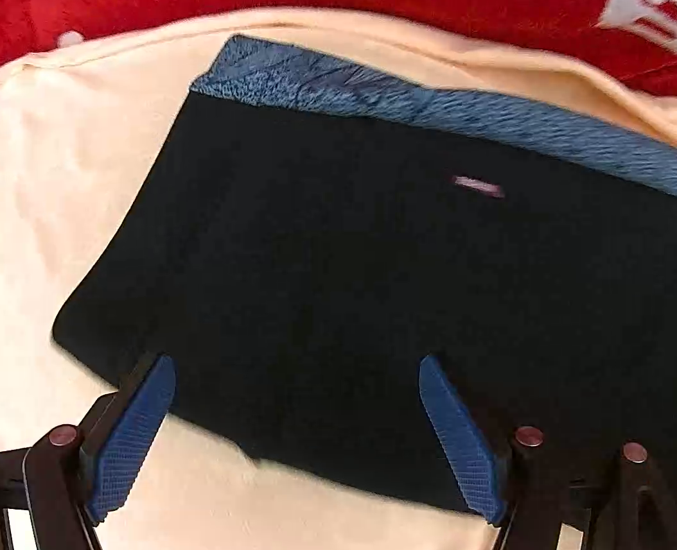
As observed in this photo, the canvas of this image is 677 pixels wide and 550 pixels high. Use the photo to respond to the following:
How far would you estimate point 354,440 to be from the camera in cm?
15.0

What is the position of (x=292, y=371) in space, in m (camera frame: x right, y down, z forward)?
(-0.018, 0.040, 0.158)

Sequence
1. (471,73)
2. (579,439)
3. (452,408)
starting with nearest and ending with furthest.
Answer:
(452,408) → (579,439) → (471,73)

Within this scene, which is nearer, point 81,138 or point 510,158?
point 510,158

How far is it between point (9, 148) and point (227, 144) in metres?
0.224

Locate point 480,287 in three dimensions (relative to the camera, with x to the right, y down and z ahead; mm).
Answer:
(61, 6, 162)

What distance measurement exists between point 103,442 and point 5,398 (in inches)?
7.80

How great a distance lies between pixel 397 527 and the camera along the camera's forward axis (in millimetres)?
149

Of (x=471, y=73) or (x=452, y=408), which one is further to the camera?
(x=471, y=73)

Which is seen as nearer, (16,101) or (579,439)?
(579,439)

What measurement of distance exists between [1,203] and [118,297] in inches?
6.80

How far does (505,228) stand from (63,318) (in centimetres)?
20.7

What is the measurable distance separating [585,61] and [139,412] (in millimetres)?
289

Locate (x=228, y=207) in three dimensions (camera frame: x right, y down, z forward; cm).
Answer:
(-5.1, -3.2, 17.7)

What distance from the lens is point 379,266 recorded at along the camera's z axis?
0.169 m

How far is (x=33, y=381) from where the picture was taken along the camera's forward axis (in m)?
0.175

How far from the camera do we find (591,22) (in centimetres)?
15.8

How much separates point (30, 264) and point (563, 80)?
360 mm

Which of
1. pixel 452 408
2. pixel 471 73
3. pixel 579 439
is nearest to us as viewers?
pixel 452 408

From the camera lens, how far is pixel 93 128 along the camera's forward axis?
0.222 m

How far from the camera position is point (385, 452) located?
0.148 meters

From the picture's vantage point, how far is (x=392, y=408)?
0.152 meters

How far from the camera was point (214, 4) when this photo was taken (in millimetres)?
215
